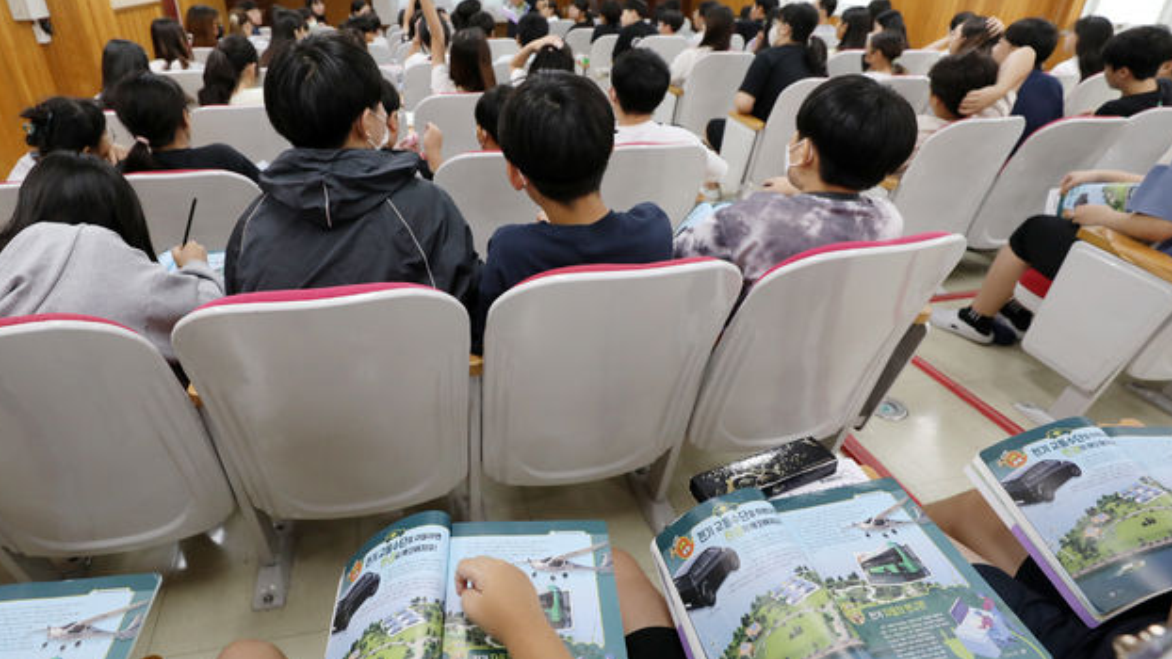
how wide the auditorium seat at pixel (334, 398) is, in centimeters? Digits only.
47.1
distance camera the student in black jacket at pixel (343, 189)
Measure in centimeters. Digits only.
118.3
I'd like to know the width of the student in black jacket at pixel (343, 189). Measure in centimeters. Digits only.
37.3
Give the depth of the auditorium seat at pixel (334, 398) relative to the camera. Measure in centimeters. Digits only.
106.6
